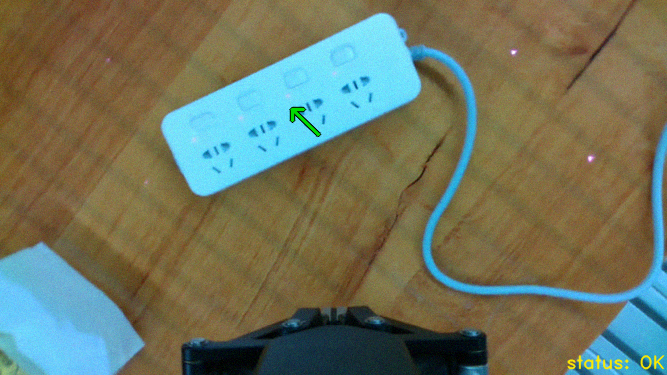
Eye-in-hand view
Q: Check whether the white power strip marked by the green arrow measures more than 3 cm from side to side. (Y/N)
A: Y
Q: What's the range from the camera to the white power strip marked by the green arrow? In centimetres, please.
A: 38.6 cm
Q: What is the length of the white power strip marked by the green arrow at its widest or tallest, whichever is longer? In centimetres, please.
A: 21.4 cm
